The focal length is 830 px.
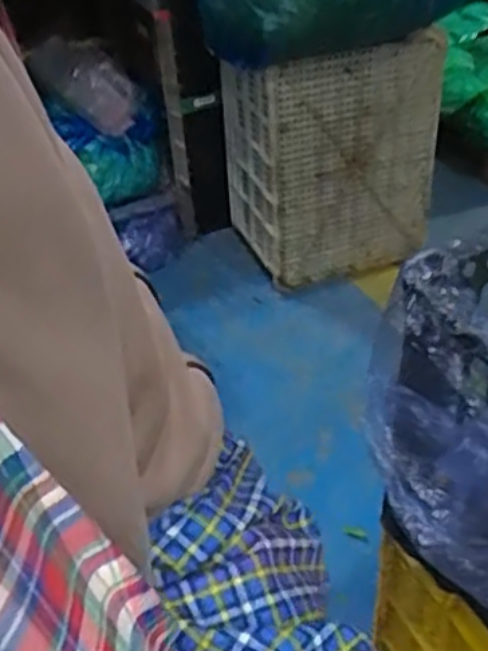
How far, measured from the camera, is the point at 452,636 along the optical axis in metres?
0.730

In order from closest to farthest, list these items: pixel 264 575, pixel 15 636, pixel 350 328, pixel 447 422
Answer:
pixel 15 636 < pixel 264 575 < pixel 447 422 < pixel 350 328

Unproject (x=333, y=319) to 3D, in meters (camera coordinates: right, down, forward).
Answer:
(0.192, -0.012, 1.777)

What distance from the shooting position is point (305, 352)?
1708 millimetres

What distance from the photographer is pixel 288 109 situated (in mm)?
1676

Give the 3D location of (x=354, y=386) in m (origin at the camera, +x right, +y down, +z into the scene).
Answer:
(0.207, 0.114, 1.539)

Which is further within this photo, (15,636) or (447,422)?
(447,422)

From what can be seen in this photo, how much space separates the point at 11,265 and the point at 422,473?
19.02 inches

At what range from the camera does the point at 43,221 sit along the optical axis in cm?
21.0

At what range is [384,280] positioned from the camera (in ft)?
5.810

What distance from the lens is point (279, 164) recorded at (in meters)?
1.767

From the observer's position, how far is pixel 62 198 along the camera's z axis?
0.216 m

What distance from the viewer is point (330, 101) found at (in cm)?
164.9

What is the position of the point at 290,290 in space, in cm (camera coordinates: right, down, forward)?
(10.5, -8.0, 187.3)

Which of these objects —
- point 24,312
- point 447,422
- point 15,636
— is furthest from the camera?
point 447,422

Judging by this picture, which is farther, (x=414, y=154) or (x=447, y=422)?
(x=414, y=154)

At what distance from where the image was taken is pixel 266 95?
5.450 ft

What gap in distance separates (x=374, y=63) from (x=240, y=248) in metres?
0.535

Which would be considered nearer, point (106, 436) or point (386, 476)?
point (106, 436)

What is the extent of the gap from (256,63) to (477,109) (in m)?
0.659

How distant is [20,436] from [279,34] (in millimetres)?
1520

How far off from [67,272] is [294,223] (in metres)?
1.615

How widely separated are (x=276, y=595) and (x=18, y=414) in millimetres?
155
